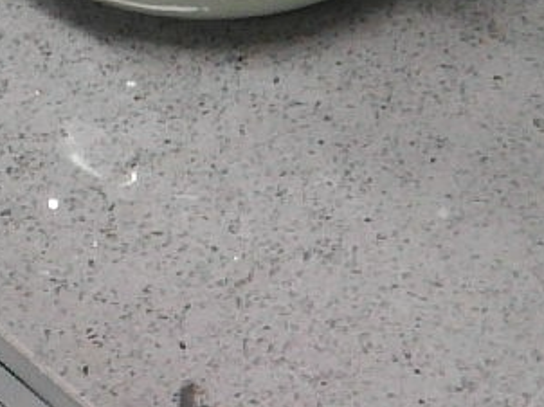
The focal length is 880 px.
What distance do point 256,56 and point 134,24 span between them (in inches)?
2.13

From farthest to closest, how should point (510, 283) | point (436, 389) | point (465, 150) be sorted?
point (465, 150) > point (510, 283) > point (436, 389)

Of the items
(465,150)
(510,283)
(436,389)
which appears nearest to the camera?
(436,389)

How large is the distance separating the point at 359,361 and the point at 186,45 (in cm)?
15.0

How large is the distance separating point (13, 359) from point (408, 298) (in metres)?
0.143

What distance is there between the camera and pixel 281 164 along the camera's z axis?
1.141 feet

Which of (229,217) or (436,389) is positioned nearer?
(436,389)

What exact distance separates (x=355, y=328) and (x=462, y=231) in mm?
57

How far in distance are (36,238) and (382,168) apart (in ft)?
0.442

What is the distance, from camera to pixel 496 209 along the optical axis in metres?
0.345

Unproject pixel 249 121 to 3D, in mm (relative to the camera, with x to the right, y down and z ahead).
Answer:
(-9, -33, 356)

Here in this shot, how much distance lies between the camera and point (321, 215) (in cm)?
33.8

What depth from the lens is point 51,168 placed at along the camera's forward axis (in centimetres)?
33.8

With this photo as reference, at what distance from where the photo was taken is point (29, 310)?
308 millimetres

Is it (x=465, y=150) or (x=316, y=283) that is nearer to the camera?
(x=316, y=283)

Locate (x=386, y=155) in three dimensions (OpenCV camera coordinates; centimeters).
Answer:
(4.4, -1.8, 35.3)

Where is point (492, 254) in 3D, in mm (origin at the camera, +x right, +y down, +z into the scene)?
(79, 19, 336)

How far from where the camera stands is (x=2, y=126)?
345 mm

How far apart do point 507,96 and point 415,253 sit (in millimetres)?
82

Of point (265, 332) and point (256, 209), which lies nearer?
point (265, 332)

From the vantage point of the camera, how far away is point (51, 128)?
1.139ft

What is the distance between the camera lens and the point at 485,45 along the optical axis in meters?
0.384

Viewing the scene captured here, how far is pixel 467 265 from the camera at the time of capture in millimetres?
333
